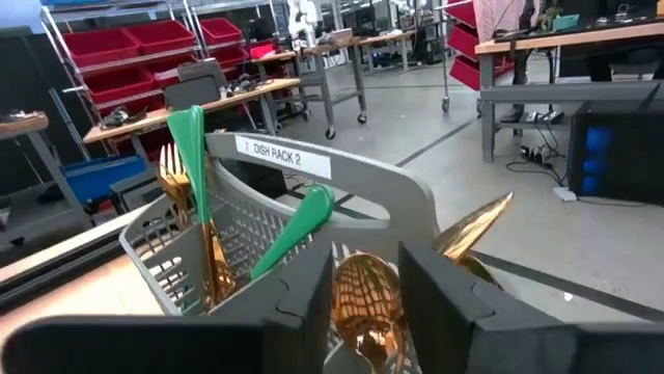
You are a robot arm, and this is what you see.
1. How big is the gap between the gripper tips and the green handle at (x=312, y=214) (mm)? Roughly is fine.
93 mm
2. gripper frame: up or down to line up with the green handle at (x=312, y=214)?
down
